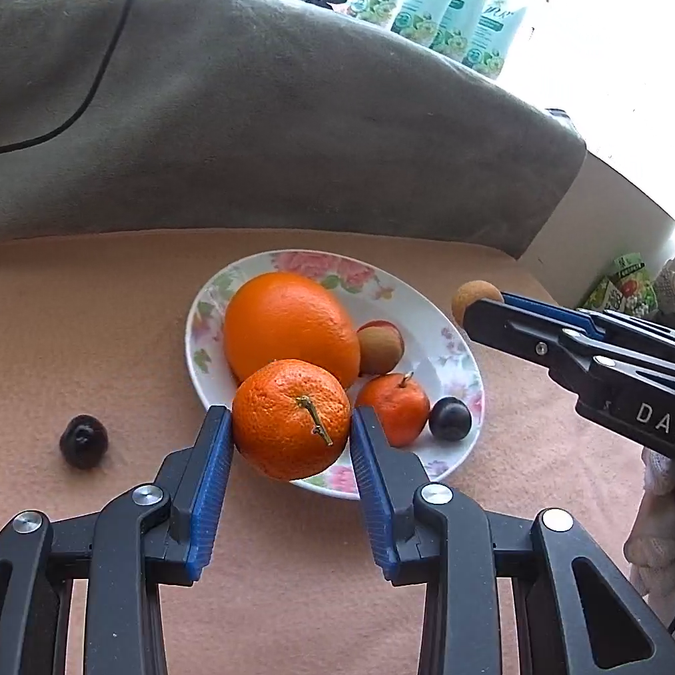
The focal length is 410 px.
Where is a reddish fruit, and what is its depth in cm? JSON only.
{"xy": [378, 344], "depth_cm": 21.7}
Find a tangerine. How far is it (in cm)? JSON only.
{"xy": [292, 418], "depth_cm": 10.8}
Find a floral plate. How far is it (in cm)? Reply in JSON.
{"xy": [440, 362], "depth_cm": 25.6}
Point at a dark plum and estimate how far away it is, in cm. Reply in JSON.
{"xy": [84, 442], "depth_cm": 15.5}
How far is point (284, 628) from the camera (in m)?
0.133
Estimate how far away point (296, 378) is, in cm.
11.6
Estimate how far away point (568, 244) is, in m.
0.525
